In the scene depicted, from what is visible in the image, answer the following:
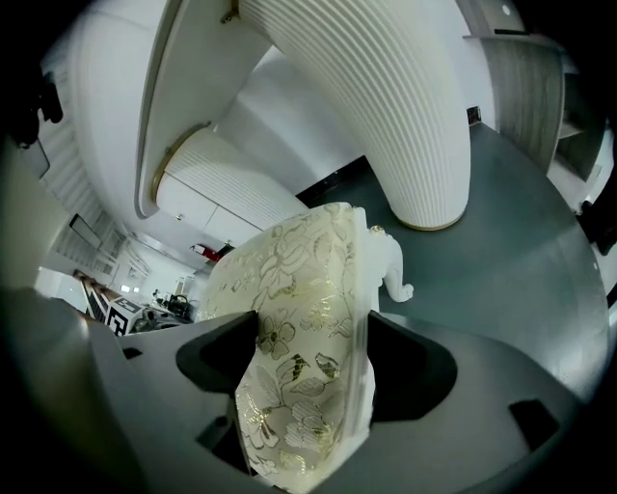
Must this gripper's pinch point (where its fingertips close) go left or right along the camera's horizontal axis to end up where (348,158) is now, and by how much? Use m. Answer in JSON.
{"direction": "right", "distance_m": 0.227}

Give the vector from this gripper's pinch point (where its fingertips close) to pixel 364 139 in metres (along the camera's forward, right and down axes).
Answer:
(0.163, 0.132, -0.285)

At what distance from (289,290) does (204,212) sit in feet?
1.780

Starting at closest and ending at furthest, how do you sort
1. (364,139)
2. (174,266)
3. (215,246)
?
(364,139)
(215,246)
(174,266)

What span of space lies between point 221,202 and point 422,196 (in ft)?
2.043

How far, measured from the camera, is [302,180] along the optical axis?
2.867 feet

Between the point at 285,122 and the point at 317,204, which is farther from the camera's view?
the point at 317,204

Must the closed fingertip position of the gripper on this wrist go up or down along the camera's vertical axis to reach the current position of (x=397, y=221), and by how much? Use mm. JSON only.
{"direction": "up", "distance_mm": 140}

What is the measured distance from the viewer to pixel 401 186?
12.74 inches

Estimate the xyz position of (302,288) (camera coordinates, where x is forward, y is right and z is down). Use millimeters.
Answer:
(90, -4, 28)

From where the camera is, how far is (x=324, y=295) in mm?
82

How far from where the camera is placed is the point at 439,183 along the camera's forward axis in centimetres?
25.3

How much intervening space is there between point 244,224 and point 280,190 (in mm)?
223

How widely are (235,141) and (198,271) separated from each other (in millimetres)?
4195

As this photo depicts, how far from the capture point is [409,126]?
0.180m

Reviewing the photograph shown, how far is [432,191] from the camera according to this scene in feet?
0.913

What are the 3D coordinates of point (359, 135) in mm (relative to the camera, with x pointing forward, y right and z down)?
(274, 115, -245)

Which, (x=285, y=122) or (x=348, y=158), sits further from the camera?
(x=348, y=158)

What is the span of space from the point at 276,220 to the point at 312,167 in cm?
41.9

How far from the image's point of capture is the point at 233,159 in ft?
1.557

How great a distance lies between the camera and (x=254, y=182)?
53.3 cm

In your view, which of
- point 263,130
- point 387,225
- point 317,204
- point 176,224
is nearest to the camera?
point 387,225

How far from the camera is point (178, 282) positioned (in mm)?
3331

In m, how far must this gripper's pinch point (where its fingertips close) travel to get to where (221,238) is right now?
0.602

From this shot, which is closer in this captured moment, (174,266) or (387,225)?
(387,225)

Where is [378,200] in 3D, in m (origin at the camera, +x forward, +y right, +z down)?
(0.597, 0.313, -0.196)

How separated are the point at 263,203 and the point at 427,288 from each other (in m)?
0.638
